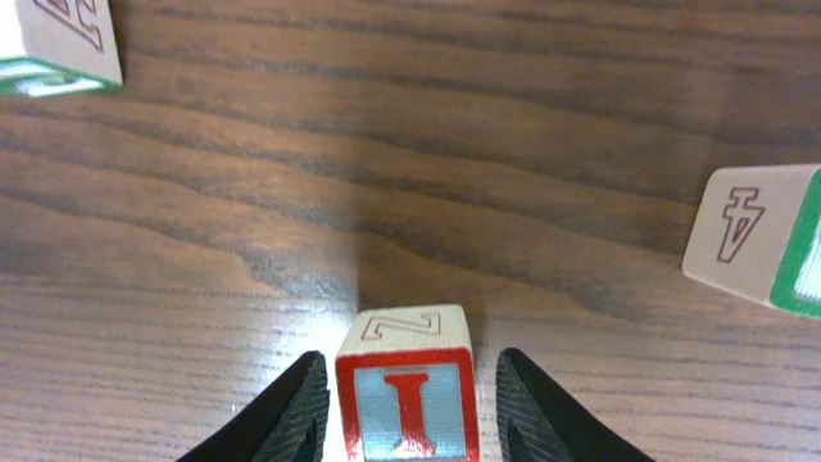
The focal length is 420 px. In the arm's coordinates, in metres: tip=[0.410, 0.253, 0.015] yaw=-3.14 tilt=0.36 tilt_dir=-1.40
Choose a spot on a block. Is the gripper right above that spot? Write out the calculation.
Block: at (406, 357)
Where the gripper would land: (405, 382)
Error right in the picture ~ 0.000 m
Error up in the picture ~ 0.008 m
Picture right, in the arm's axes = (cos(yaw), sin(yaw)) = (cos(-3.14), sin(-3.14)) = (-1.000, -0.002)
Picture up, in the arm's axes = (-sin(yaw), cos(yaw)) = (0.002, -1.000)
Move = error right * picture right + error up * picture up = 0.000 * (-1.000, -0.002) + 0.008 * (0.002, -1.000) = (0.000, -0.008) m
Goal = tip + move = (0.410, 0.253) + (0.000, -0.008) = (0.410, 0.245) m
Distance to move = sqrt(0.000**2 + (-0.008)**2) = 0.008 m
Lined up (within 0.02 m)? 0.008 < 0.02, so yes
